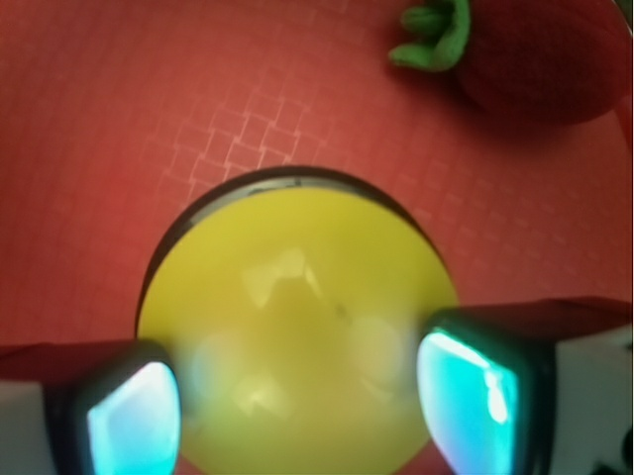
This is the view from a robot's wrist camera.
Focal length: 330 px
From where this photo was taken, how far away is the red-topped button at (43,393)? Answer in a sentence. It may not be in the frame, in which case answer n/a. n/a
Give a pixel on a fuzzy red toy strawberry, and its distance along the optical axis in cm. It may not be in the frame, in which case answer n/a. (541,55), 6.6 cm
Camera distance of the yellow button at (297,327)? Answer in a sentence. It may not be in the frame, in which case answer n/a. The yellow button at (297,327) lies at roughly 6.4 cm from the camera.
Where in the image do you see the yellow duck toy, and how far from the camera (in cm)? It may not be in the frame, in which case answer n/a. n/a
